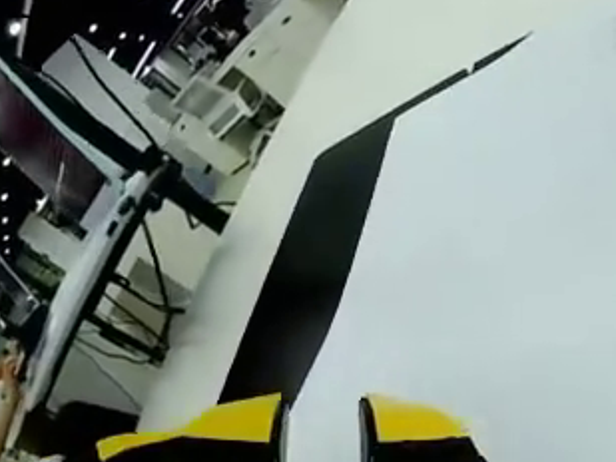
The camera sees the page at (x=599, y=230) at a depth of 13 centimeters.
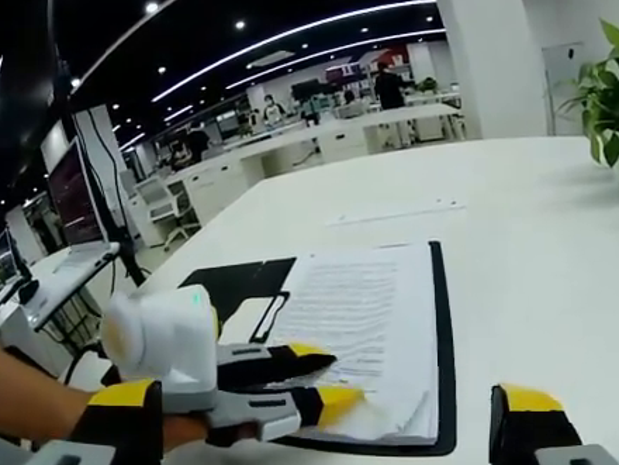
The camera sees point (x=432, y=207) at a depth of 54 centimeters.
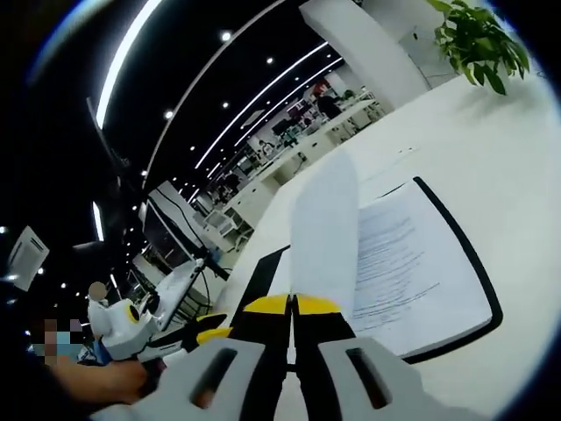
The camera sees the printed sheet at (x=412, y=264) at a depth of 19 centimeters.
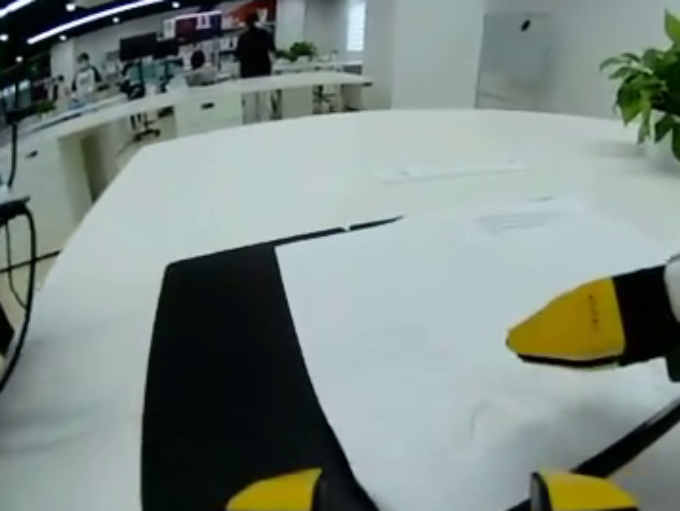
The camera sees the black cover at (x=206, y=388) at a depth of 23 centimeters.
